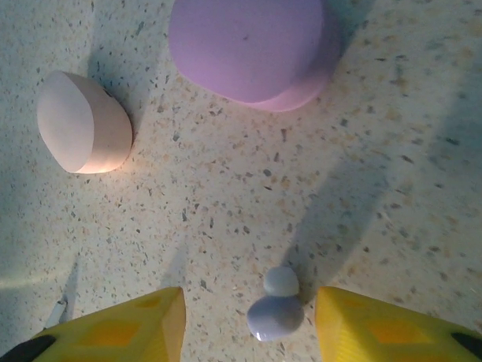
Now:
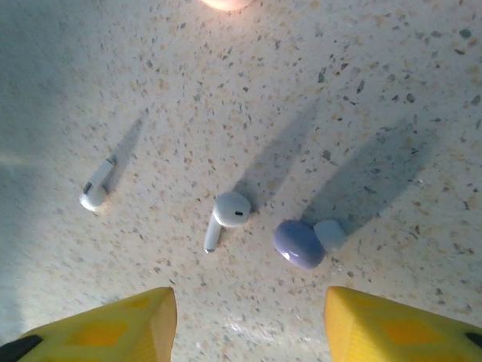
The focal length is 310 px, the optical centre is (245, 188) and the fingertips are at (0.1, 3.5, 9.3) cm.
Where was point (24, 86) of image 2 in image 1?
out of view
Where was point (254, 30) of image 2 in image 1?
[133, 181]
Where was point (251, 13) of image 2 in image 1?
[128, 168]
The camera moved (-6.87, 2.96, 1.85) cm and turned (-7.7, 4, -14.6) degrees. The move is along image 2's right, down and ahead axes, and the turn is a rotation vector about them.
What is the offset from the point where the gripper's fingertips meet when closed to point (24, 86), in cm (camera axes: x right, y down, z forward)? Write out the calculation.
Match in image 1: out of view, so can't triangulate
Estimated depth ≈ 23.5 cm
Right of the camera ≈ -17.0 cm
Down from the camera ≈ -7.9 cm
From the fingertips = (right, down, depth) − fingertips = (-17.0, -7.9, 23.5) − (0.1, 3.5, 9.3) = (-17.1, -11.4, 14.2) cm
Is that point where the fingertips would close? no
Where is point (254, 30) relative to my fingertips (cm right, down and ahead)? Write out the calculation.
Match in image 1: (133, 181)
Lens distortion: small
With the camera's turn undone = (133, 181) rotated by (7.7, -4, 14.6) degrees = (117, 106)
Disparity in x = 117 − 254 = -137 px
Pixels from centre = 117 − 245 = -128 px
Depth = (focal length × move right − pixels from centre × move ahead) ÷ disparity = (310 × (-6.87) − (-128) × 1.85) ÷ (-137) = (-2129.7 − (-236.8)) ÷ (-137) = -1892.9 ÷ (-137) = 13.8 cm
Right of the camera = (x − centre x) × depth ÷ focal length = (254 − 245) × 13.8 ÷ 310 = 0.4 cm
Down from the camera = (y − centre y) × depth ÷ focal length = (30 − 188) × 13.8 ÷ 310 = -7.0 cm
From the fingertips = (right, down, depth) − fingertips = (0.4, -7.0, 13.8) − (0.1, 3.5, 9.3) = (0.3, -10.5, 4.5) cm
Is that point where the fingertips would close? no
